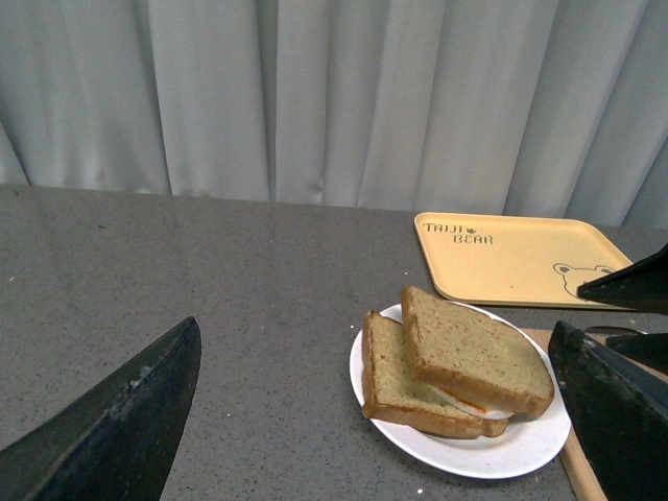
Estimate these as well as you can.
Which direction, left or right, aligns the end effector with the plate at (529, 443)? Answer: right
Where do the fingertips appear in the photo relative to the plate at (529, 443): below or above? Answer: In the photo, the fingertips are above the plate at (529, 443).
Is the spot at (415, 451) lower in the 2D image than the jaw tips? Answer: Yes.
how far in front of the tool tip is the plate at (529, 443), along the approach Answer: Around 5.6 in to go.
